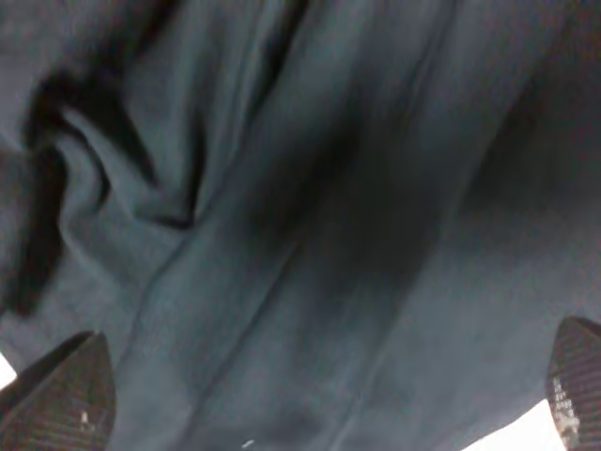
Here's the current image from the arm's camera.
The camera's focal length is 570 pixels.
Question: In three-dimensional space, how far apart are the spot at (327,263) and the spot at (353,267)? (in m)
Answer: Roughly 0.009 m

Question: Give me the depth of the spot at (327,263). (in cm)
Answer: Roughly 19.2 cm

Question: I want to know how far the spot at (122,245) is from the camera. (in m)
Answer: Roughly 0.207 m

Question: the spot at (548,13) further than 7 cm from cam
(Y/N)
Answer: Y

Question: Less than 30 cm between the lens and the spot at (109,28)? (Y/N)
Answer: Y

